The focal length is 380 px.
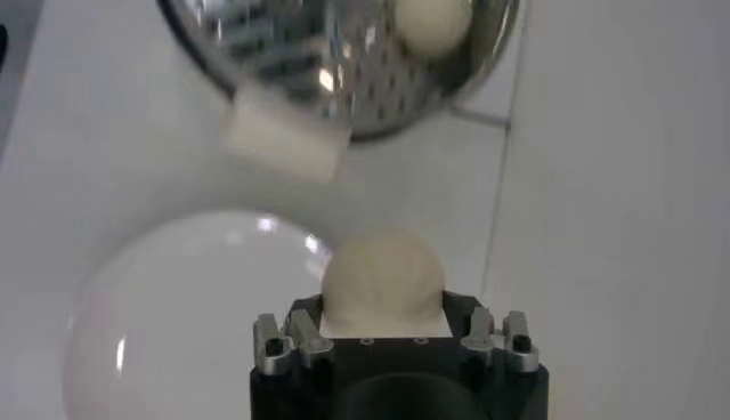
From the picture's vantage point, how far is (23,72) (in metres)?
0.37

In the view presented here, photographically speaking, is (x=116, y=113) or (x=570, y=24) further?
(x=570, y=24)

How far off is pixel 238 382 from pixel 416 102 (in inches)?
14.51

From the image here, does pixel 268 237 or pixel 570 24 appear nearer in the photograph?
pixel 268 237

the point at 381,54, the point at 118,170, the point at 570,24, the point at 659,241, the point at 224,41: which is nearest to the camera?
the point at 224,41

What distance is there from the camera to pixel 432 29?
0.34 meters

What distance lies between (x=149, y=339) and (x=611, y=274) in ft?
1.88

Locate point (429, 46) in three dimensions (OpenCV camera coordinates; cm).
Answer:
(5.7, -15.8, 34.8)

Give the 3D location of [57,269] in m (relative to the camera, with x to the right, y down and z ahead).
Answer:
(-0.313, 0.053, 0.375)

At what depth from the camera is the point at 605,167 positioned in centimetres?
51.8

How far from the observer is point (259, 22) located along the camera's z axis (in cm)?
30.6

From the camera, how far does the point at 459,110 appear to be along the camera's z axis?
0.56 m

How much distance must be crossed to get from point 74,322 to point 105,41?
11.42 inches

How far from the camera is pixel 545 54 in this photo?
57.1 centimetres

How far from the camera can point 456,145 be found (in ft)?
1.82

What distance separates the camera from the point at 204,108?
1.406ft

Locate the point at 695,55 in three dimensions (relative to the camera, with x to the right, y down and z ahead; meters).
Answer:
(0.428, -0.211, 0.487)

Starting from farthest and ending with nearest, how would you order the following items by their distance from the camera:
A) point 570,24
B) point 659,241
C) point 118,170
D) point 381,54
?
point 570,24 > point 659,241 > point 118,170 > point 381,54

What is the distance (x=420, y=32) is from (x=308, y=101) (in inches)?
4.79

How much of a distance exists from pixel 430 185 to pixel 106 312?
414 mm

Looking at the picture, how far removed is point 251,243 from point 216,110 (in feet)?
0.52

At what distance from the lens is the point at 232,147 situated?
0.26 metres

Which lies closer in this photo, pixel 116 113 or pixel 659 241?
pixel 116 113
